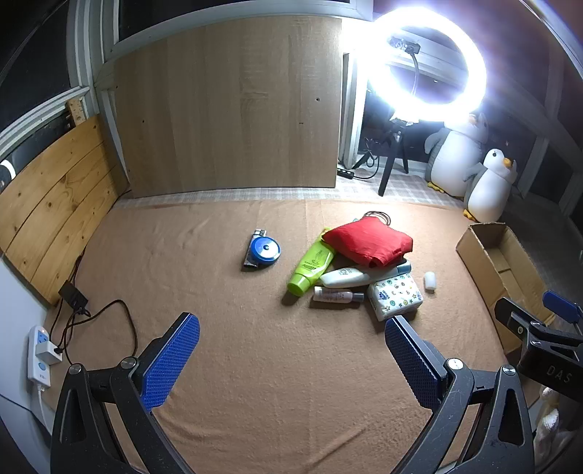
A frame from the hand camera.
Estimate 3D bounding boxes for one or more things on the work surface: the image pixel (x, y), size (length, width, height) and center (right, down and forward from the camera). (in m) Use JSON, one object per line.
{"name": "small white bottle", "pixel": [321, 294], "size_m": [0.069, 0.015, 0.020], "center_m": [0.067, 0.085, 0.301]}
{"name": "green tube", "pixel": [317, 258], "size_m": [0.124, 0.039, 0.025], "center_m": [0.036, 0.039, 0.343]}

